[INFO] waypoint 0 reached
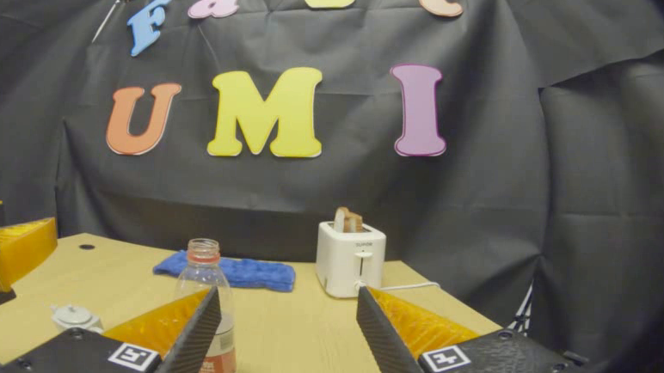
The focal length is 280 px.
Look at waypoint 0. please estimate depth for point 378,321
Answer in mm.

115 mm

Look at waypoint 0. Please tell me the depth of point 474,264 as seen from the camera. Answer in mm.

730 mm

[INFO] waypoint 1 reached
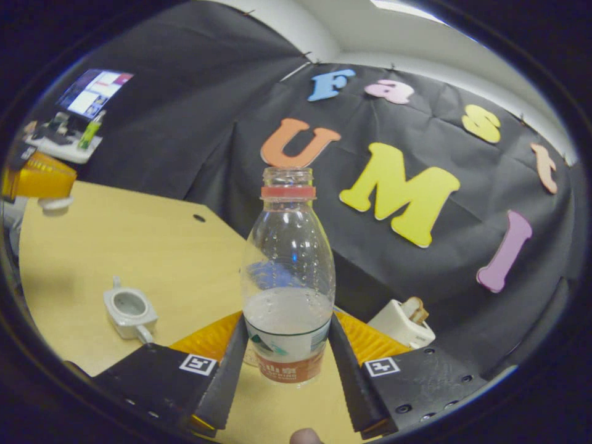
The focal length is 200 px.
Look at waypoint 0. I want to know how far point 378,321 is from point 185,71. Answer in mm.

1002 mm

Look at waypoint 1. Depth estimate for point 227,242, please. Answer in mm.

697 mm

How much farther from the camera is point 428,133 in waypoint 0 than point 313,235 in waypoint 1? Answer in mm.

633 mm

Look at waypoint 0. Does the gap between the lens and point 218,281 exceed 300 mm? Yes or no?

No

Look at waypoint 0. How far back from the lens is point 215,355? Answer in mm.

226 mm

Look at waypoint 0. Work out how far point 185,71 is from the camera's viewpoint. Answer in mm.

783 mm

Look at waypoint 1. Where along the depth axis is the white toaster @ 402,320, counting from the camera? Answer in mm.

341 mm

